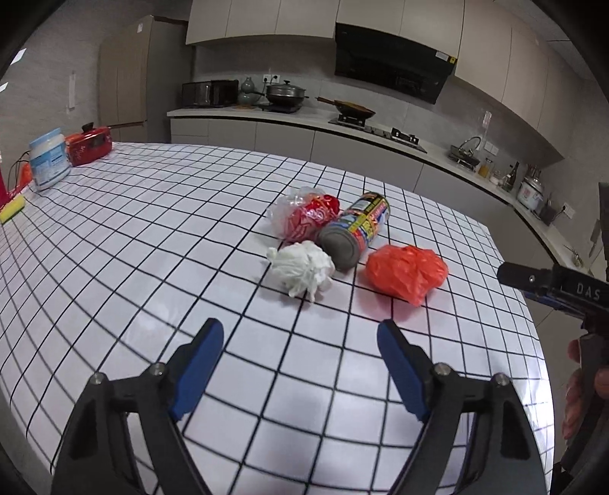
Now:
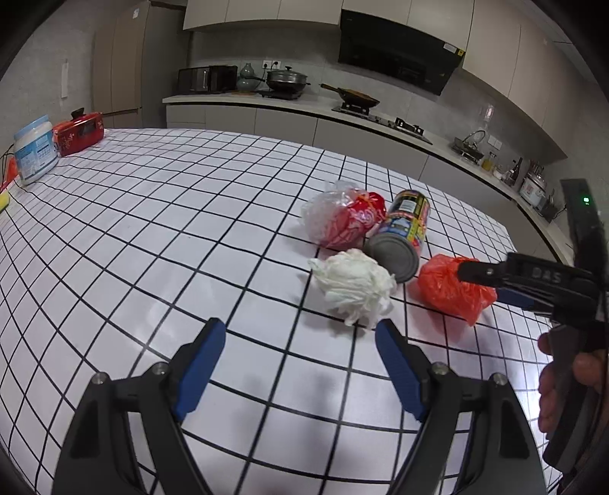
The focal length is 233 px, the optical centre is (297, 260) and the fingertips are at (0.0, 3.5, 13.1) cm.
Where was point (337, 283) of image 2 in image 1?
[281, 262]
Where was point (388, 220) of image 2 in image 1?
[338, 216]
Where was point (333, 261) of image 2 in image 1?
[286, 248]
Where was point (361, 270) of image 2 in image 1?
[301, 252]
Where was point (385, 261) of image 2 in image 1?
[334, 251]
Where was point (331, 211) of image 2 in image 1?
[287, 210]
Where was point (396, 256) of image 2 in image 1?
[341, 246]
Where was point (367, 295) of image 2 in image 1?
[304, 271]
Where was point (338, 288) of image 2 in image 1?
[281, 266]
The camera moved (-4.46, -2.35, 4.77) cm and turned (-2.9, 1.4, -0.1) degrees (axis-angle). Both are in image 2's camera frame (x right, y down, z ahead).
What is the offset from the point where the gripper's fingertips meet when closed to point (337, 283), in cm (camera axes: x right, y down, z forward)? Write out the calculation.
Match in image 1: (281, 262)
Lens distortion: small
With the camera's turn undone = (281, 262) rotated by (2.9, -1.4, 0.1) degrees = (275, 250)
Disparity in x = 275 - 337 = -62 px
Pixels from centre = 275 - 297 = -22 px
Depth = (focal length * move right - pixels from centre * move ahead) / disparity = (233 * (-4.46) - (-22) * 4.77) / (-62) = (-1039.18 - (-104.94)) / (-62) = -934.24 / (-62) = 15.1 cm
Right of the camera = (x - centre x) * depth / focal length = (337 - 297) * 15.1 / 233 = 2.6 cm
Down from the camera = (y - centre y) * depth / focal length = (283 - 260) * 15.1 / 233 = 1.5 cm
Offset = (right, down, depth) - fingertips = (2.6, 1.5, 15.1) - (0.0, 3.5, 13.1) = (2.6, -2.0, 2.0) cm
Would the fingertips close on that exact spot? no
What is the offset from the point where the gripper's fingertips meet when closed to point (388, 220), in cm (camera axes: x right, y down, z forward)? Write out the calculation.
Match in image 1: (338, 216)
Lens distortion: too large to triangulate
Estimated depth: about 19.8 cm
Right of the camera: about 8.3 cm
Down from the camera: about -3.6 cm
Offset = (right, down, depth) - fingertips = (8.3, -3.6, 19.8) - (0.0, 3.5, 13.1) = (8.3, -7.1, 6.7) cm
Would the fingertips close on that exact spot? no
